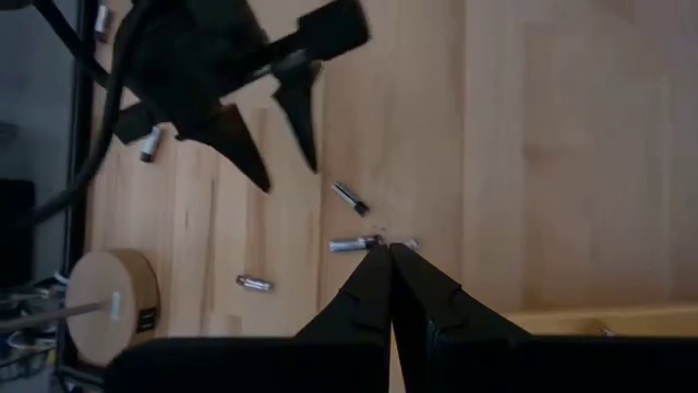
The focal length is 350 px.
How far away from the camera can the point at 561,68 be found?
27.5 centimetres

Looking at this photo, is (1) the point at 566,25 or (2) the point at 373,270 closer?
(2) the point at 373,270

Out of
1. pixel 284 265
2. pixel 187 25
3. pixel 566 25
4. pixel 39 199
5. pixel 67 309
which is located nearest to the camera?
pixel 187 25

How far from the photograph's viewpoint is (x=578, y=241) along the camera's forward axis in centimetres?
26.6

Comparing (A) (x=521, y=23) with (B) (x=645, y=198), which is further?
(A) (x=521, y=23)

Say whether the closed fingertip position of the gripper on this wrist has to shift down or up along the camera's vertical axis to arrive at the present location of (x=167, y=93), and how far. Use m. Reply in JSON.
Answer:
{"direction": "up", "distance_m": 0.085}

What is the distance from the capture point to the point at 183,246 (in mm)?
427

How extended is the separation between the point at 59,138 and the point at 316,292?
2.308 metres

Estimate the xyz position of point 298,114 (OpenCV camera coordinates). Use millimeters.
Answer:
(-36, -58, 238)

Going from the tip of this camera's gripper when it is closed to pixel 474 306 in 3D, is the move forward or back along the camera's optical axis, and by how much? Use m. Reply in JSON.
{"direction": "back", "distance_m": 0.043}

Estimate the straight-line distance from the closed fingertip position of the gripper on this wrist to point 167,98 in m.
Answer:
0.187

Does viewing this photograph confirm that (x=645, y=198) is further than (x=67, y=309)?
No

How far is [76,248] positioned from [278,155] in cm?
35.6

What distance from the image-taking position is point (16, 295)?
48.3 centimetres

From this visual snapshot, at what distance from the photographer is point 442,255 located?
0.305m

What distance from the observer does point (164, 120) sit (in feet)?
0.760

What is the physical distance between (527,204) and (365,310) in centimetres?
25.6

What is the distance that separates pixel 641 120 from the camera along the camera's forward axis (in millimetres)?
253

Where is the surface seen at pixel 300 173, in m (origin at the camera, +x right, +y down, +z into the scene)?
(-0.053, -0.028, 0.366)

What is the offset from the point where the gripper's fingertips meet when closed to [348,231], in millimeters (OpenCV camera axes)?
(-13, 12, 232)

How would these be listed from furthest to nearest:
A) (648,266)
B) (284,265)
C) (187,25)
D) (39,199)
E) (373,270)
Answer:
1. (39,199)
2. (284,265)
3. (648,266)
4. (187,25)
5. (373,270)

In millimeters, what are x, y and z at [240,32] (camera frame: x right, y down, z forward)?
(-65, -98, 204)

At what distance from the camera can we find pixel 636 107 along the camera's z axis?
25.5 cm

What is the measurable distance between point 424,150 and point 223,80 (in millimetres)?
176

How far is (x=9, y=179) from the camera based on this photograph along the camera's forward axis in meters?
1.945

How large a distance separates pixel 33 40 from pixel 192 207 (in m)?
2.589

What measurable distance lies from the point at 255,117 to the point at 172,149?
13.1 centimetres
